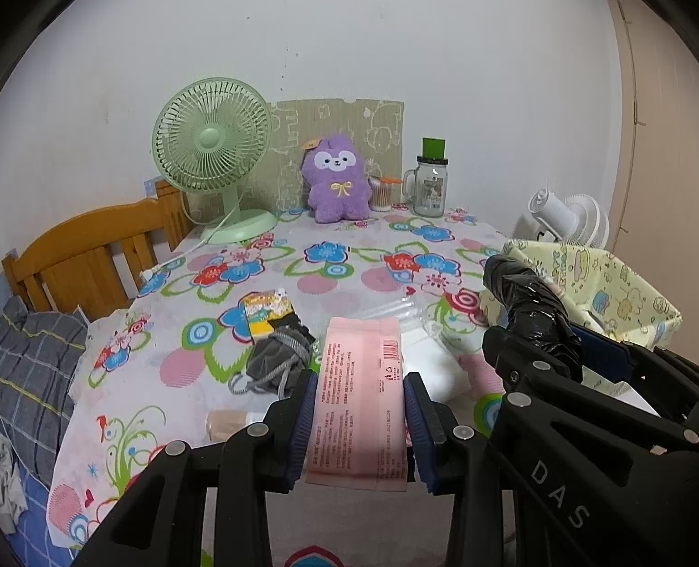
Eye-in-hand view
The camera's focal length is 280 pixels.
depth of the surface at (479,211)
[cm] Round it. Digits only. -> 81
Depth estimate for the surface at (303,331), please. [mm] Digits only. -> 245
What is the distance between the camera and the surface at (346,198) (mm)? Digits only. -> 581
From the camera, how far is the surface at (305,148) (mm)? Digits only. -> 605
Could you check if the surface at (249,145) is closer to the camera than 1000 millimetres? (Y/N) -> Y
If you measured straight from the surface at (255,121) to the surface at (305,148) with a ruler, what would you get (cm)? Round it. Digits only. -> 21
